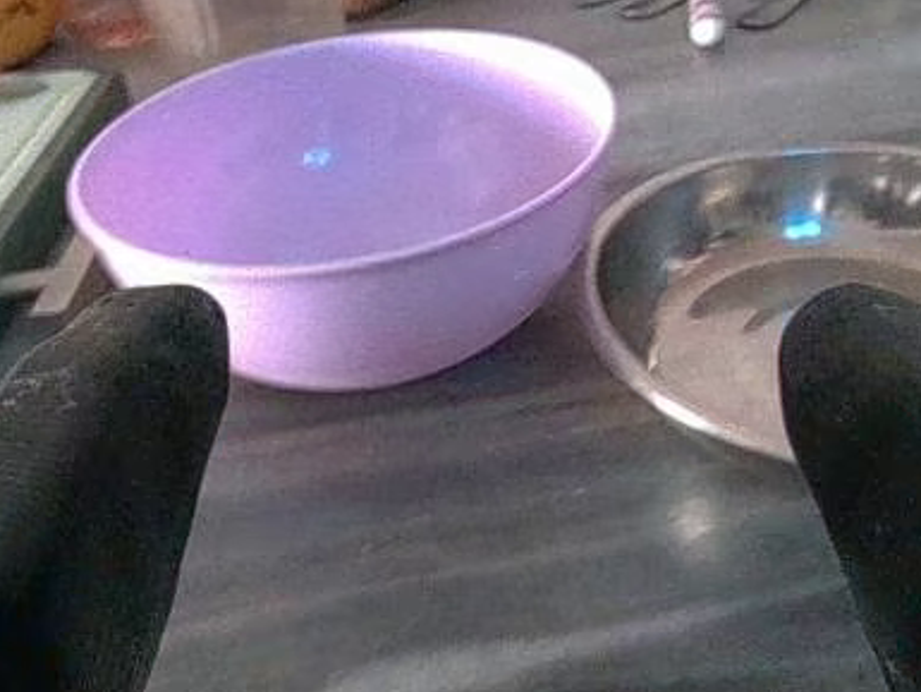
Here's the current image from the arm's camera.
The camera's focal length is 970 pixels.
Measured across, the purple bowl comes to 11.3 centimeters.
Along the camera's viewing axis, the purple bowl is 30.2 centimeters out.
